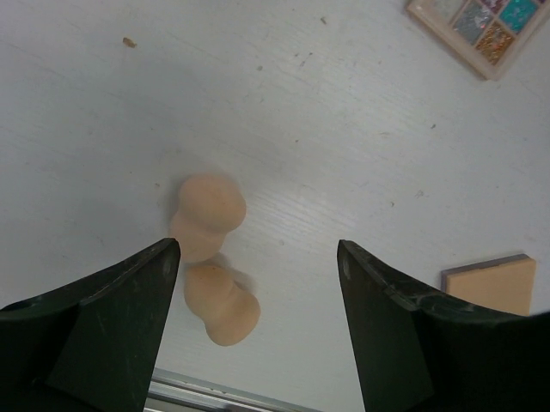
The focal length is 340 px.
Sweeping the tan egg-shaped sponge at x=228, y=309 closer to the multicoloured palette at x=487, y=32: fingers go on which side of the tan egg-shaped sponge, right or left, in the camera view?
left

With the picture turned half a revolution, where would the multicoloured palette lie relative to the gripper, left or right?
left

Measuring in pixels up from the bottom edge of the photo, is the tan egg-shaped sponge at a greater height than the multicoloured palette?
no

